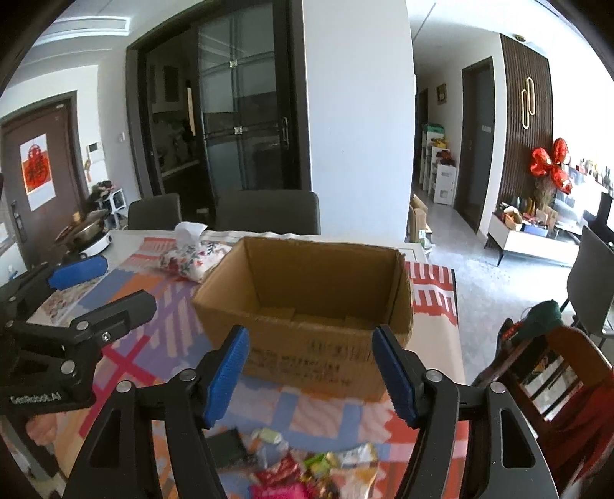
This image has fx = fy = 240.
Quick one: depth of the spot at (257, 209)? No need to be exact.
29 inches
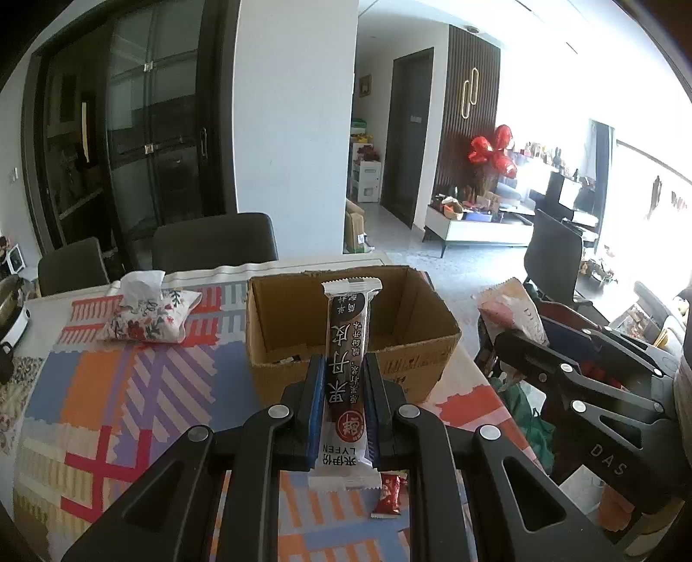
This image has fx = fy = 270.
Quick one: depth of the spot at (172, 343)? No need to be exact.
16 inches
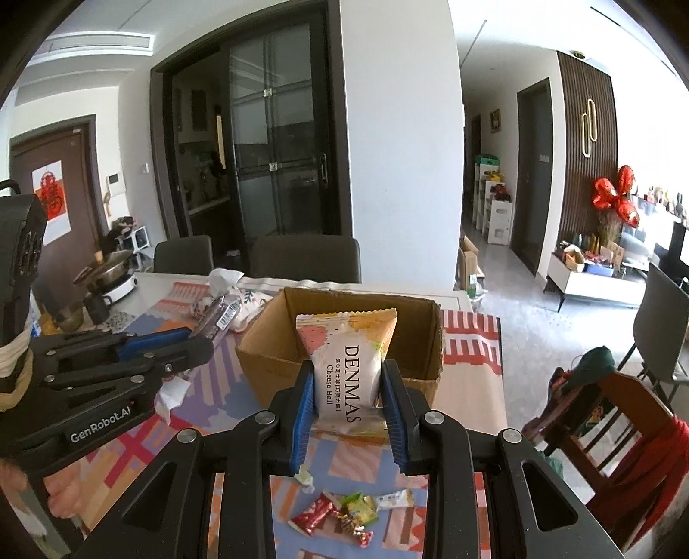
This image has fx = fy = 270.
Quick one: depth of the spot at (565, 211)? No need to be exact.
64 inches
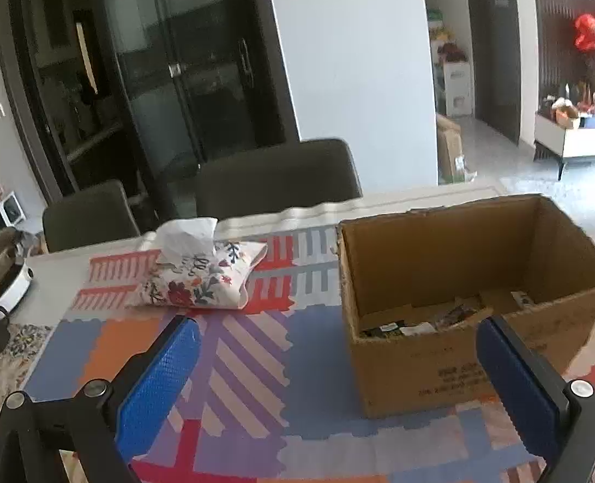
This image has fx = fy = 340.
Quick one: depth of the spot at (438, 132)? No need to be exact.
54 inches
